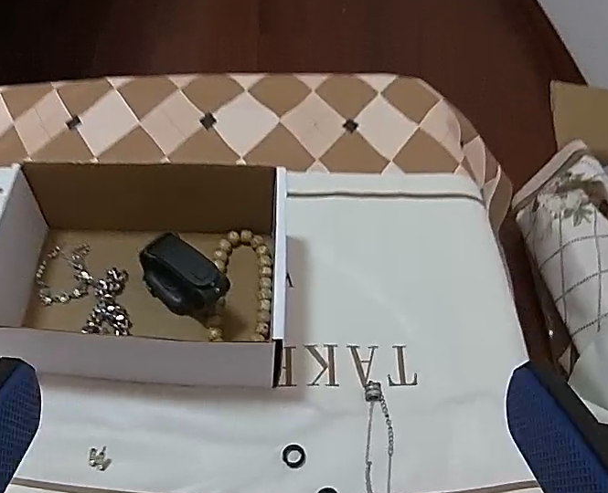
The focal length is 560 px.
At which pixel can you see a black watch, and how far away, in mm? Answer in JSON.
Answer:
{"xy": [181, 281], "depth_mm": 335}

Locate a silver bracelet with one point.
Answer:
(62, 281)

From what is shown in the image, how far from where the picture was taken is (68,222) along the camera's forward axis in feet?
1.279

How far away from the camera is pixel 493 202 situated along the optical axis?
1.825 feet

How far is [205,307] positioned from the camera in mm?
336

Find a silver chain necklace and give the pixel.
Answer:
(387, 473)

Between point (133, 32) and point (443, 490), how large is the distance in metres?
1.256

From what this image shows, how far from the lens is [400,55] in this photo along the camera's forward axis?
1267mm

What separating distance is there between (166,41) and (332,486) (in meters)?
1.166

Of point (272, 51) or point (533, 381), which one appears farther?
point (272, 51)

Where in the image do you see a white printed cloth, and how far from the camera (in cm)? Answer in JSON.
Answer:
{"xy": [368, 277], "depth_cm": 39.4}

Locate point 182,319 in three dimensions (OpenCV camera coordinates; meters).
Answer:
(-0.080, 0.049, 0.365)

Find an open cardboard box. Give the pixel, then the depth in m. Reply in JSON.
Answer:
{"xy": [131, 350], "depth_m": 0.295}

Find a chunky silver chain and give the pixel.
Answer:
(110, 309)

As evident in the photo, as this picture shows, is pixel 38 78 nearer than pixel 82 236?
No

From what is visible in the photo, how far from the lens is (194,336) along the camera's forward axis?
35.9 cm

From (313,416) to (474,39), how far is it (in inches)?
49.43

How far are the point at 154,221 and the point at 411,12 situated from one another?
3.991 feet

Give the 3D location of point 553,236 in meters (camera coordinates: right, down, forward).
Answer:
(0.355, -0.009, 0.749)

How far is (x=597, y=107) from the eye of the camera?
2.772 ft

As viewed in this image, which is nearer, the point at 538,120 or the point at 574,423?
the point at 574,423

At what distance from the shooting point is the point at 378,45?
1.281 metres

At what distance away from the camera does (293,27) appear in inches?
51.09
